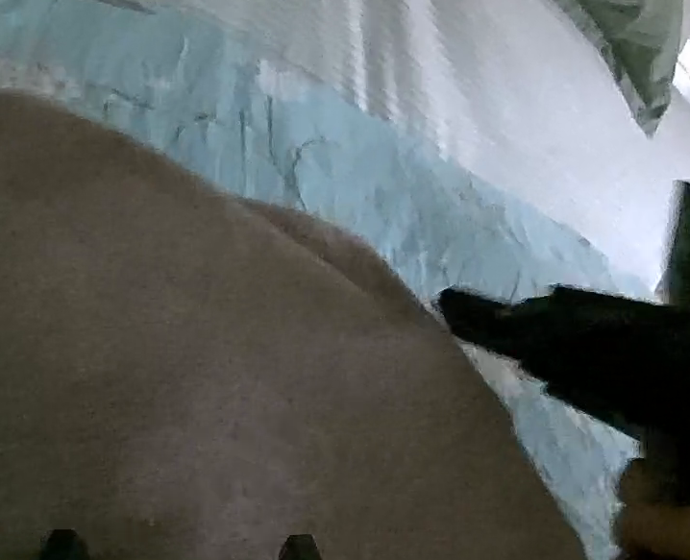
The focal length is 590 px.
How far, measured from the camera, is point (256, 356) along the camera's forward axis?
0.616ft

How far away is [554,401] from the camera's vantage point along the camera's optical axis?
0.43 m

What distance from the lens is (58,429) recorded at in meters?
0.13

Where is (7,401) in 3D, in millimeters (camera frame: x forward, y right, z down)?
(132, -86, 30)

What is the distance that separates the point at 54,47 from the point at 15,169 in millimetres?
221

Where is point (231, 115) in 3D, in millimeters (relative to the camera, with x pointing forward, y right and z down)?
(438, -80, -127)

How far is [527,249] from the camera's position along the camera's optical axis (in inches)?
24.40

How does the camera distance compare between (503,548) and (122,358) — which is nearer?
(122,358)

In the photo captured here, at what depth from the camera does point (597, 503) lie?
0.36 meters

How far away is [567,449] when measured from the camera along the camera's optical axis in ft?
1.29

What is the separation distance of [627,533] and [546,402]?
8.95 inches

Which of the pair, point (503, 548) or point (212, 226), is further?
point (212, 226)

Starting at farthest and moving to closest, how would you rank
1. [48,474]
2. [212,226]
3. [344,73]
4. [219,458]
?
[344,73] → [212,226] → [219,458] → [48,474]

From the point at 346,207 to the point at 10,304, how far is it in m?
0.32

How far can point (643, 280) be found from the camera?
0.97 m

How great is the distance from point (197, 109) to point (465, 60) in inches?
13.51

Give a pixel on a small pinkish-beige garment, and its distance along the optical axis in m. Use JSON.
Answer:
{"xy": [194, 365], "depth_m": 0.167}

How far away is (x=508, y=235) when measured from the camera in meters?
0.61
